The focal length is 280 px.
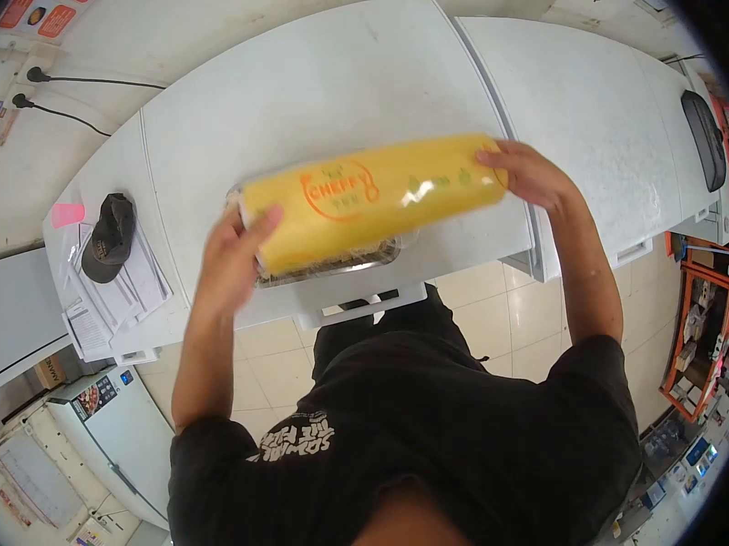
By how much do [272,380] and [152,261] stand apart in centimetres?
132.9

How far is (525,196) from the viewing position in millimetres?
307

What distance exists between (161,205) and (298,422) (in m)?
0.609

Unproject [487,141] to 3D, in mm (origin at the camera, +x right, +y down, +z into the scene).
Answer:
(160, -166, 303)

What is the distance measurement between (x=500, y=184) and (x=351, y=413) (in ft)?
1.185

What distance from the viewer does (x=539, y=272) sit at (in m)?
0.579

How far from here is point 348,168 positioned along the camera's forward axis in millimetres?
269

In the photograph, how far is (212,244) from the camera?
0.767 feet

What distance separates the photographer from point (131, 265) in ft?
1.873

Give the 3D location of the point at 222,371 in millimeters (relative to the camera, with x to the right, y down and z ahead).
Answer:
(-173, 122, 298)

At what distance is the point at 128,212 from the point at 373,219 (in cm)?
66.1

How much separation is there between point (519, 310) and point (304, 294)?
4.482ft

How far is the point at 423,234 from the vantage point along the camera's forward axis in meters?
0.528

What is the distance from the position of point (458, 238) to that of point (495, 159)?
0.265 metres

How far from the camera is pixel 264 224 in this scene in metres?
0.232

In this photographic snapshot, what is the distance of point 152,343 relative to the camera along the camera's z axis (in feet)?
2.106

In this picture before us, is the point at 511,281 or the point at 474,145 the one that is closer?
the point at 474,145

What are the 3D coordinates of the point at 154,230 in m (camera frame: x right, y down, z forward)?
(-0.525, -0.112, 0.554)

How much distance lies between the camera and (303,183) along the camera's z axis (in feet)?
0.853
